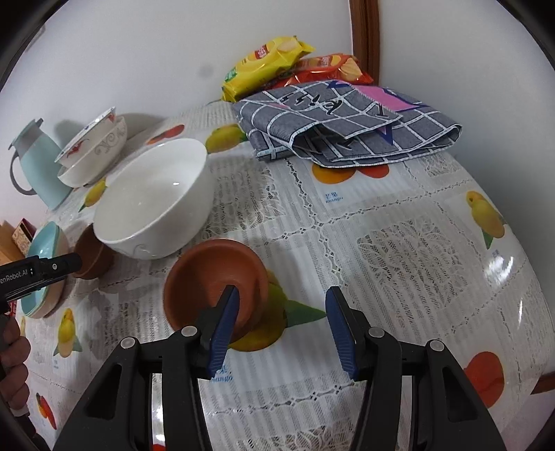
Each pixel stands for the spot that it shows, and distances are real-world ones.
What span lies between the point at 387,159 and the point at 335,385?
21.1cm

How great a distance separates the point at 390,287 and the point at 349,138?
0.140 metres

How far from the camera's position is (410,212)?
6.50 inches

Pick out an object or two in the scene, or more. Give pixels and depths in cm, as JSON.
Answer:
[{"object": "folded grey checked cloth", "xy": [347, 128], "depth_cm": 19.5}, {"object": "white bowl", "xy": [156, 198], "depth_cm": 19.4}]

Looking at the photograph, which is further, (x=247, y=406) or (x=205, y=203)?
(x=205, y=203)

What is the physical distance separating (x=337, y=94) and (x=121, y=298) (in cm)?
35.4

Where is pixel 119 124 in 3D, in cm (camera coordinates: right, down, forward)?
(-31.4, -21.7, 28.1)

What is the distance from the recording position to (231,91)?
0.313 m

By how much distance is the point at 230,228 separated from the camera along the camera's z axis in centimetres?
18.3

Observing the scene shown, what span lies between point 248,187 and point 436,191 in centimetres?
19.4

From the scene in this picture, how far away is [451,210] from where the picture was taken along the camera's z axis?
15.8 centimetres

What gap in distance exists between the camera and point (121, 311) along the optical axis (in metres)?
0.147

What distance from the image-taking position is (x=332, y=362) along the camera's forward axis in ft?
0.375

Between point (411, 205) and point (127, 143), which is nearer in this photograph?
point (411, 205)

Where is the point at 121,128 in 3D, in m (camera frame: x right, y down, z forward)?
(-0.314, -0.212, 0.290)

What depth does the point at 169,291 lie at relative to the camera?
0.124m

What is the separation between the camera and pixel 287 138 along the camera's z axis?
0.155 metres

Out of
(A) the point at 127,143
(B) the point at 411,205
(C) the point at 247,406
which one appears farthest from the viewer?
(A) the point at 127,143
